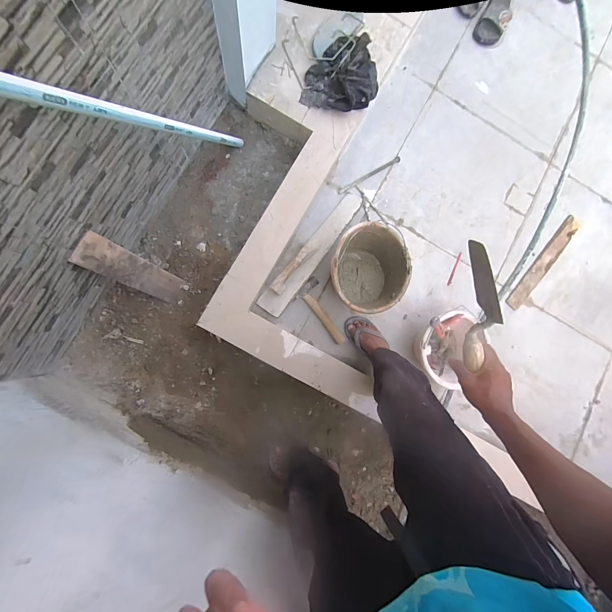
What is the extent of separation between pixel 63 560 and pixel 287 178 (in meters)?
1.072

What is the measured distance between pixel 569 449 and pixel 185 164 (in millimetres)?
1831

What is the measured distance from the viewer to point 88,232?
0.822m

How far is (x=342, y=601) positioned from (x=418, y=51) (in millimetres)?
1878

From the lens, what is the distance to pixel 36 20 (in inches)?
19.54

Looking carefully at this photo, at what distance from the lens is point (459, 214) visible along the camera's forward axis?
1.221 meters

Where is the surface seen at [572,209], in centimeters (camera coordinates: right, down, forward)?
(112.2, -40.8, 128.4)

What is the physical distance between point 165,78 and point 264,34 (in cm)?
41.0

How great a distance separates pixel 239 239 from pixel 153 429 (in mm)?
731

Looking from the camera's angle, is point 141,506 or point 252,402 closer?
point 141,506

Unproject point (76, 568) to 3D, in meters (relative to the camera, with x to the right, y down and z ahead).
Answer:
(-0.367, 0.420, 0.487)

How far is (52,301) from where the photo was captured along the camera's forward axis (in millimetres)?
838

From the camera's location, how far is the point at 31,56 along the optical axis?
0.514 meters

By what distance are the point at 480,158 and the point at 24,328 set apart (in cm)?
166.7

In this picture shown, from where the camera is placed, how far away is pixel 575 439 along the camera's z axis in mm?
1200

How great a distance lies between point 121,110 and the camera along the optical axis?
644 mm

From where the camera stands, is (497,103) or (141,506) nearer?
(141,506)

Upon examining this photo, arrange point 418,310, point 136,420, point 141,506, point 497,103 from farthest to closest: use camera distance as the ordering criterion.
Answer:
point 497,103 > point 418,310 > point 136,420 > point 141,506

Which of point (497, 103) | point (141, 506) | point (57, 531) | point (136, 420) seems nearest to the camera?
point (57, 531)

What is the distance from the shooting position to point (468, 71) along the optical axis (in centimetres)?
131.8

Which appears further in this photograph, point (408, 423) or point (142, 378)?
point (142, 378)

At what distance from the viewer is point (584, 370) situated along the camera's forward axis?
1.211 meters

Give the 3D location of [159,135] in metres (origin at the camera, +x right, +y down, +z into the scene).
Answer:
(-0.435, -0.509, 0.908)
